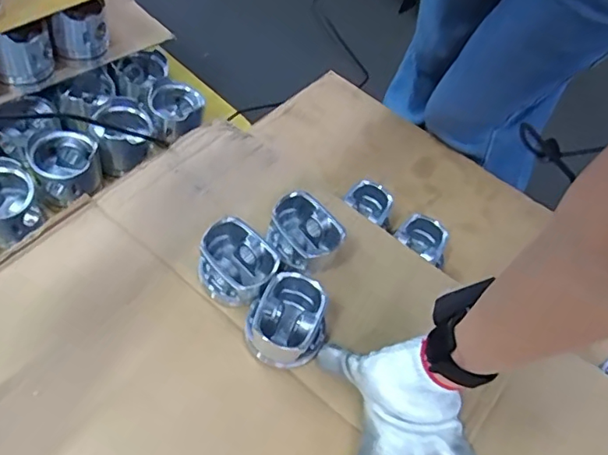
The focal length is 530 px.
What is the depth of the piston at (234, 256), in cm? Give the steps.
Edges: (202, 236), (261, 290)
Physical size ≈ 7.8 cm
Size in pixels = √((261 - 202)² + (290 - 236)²) = 80 px
Depth = focal length × physical size / size in pixels = 530 × 7.8 / 80 = 51.7 cm
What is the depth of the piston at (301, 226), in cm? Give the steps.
Edges: (276, 203), (331, 259)
Physical size ≈ 8.1 cm
Size in pixels = √((331 - 276)² + (259 - 203)²) = 78 px
Depth = focal length × physical size / size in pixels = 530 × 8.1 / 78 = 55.0 cm
